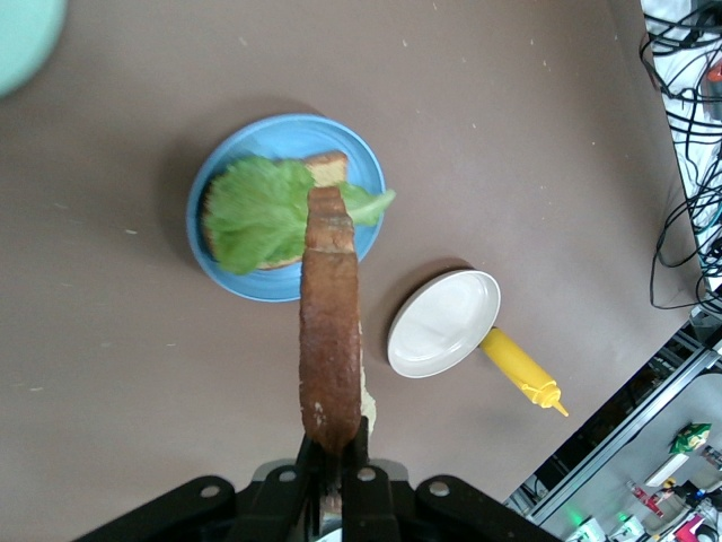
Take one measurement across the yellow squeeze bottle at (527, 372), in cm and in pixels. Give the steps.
Real size ≈ 4.5 cm
Opposite edges: (516, 384), (536, 364)
Size in the image = √((536 - 516)² + (384 - 364)²) = 28 px
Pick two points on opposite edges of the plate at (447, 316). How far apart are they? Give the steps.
Real size ≈ 20.3 cm
Opposite edges: (392, 367), (492, 278)
Size in the image = √((492 - 392)² + (367 - 278)²) = 134 px
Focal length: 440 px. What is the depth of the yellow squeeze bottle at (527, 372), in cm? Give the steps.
Distance from the camera = focal length · real size / size in the image = 440 · 4.5 / 28 = 70.7 cm
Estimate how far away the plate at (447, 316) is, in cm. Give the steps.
Distance from the camera = focal length · real size / size in the image = 440 · 20.3 / 134 = 66.7 cm
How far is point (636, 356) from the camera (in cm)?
127.0
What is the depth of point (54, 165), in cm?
33.5
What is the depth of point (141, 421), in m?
0.518
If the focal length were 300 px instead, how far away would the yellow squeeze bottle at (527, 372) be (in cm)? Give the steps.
Distance from the camera = focal length · real size / size in the image = 300 · 4.5 / 28 = 48.2 cm
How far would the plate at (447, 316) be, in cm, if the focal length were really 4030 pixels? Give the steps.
Distance from the camera = focal length · real size / size in the image = 4030 · 20.3 / 134 = 610.5 cm
